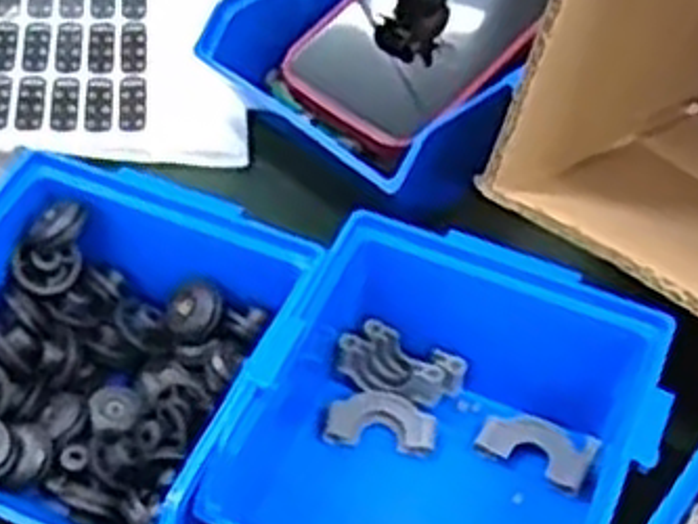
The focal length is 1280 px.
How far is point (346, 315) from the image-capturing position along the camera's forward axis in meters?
0.474

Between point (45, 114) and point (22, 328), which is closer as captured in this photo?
point (22, 328)

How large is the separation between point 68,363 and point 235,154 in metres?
0.157

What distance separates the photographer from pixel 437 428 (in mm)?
464

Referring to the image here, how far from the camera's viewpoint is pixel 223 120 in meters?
0.576

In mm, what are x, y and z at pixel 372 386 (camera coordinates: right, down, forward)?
(8, 46, 468)

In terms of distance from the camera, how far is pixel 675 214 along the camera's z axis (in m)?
0.514

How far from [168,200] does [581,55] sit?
0.152m

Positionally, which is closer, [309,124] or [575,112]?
[575,112]

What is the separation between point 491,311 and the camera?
1.561ft

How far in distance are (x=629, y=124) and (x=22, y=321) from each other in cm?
26.2

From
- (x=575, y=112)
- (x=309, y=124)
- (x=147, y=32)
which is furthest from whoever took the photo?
(x=147, y=32)

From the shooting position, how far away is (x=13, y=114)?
1.839ft

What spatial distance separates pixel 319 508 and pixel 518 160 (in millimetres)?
143

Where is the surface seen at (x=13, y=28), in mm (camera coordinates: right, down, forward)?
(-161, -112, 611)

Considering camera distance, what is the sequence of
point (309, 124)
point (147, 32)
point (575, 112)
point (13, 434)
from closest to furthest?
point (13, 434) < point (575, 112) < point (309, 124) < point (147, 32)

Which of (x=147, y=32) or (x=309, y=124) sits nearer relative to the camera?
(x=309, y=124)

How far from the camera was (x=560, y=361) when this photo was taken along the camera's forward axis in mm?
472

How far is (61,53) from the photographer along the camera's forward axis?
59.9 centimetres

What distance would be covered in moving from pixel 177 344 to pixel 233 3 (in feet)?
0.547

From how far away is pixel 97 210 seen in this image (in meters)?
0.457

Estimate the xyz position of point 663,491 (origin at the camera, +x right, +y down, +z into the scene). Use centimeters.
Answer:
(9.3, 6.8, 38.3)

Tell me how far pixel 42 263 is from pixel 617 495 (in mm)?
214
